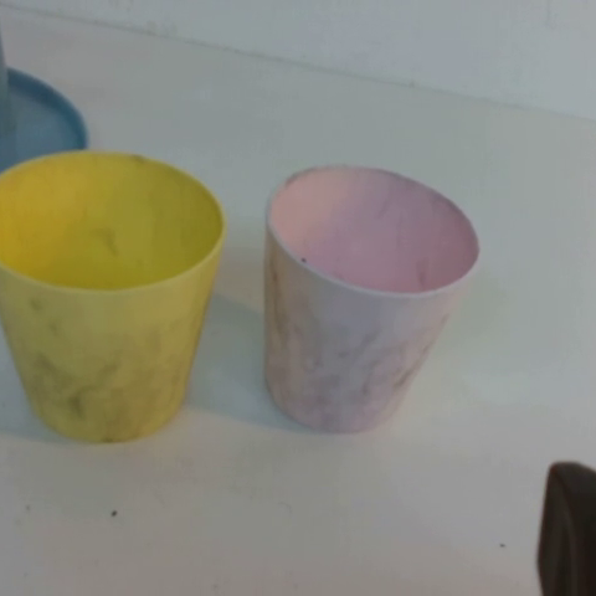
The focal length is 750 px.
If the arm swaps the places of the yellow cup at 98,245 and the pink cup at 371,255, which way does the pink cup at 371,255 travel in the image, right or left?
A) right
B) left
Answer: B
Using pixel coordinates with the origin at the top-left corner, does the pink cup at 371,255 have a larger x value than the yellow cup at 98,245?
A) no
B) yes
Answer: B
